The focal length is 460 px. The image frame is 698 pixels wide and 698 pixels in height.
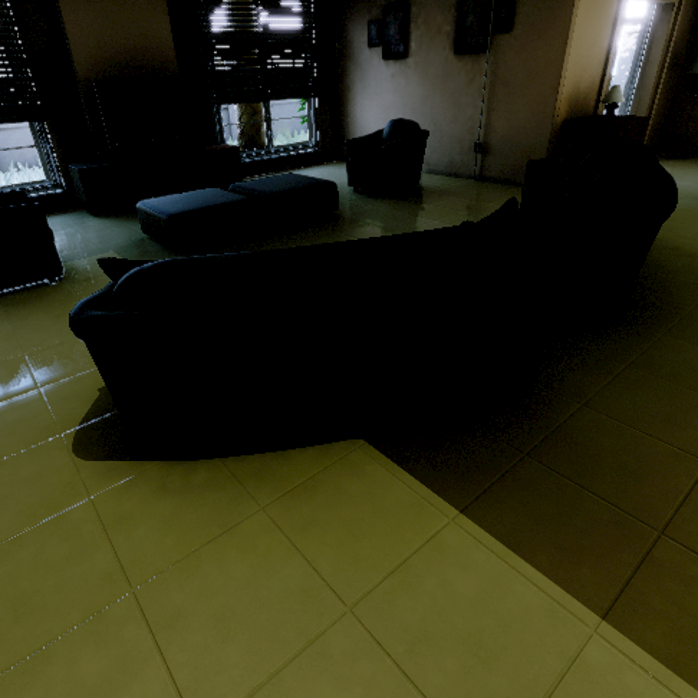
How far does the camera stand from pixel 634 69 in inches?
318

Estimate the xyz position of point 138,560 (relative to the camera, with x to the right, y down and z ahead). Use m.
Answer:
(-0.74, 0.73, 1.58)

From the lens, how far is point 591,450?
2046 mm

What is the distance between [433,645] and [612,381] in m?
1.70

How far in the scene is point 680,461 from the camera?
1992 millimetres

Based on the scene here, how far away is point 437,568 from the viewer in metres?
1.58

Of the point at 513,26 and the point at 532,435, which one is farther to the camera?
the point at 513,26

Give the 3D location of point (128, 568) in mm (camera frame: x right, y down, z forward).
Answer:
(-761, 748, 1558)

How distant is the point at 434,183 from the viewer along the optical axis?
6684 millimetres

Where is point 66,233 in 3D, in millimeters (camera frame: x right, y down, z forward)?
(-3245, -1328, 5001)

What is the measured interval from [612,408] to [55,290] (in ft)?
13.0

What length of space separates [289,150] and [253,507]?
7308 millimetres

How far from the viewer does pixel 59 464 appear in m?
1.96

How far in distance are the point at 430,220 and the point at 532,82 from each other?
7.90ft

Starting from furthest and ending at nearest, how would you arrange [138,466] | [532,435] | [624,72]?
[624,72], [532,435], [138,466]

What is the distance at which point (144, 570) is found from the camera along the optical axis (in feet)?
5.09

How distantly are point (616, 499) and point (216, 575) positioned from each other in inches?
58.6

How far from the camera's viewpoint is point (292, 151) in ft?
25.8

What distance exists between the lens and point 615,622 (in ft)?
4.73

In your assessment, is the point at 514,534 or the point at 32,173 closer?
the point at 514,534

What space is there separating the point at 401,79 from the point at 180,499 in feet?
23.7

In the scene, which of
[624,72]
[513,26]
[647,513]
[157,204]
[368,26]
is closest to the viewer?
[647,513]

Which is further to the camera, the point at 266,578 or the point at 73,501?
the point at 73,501
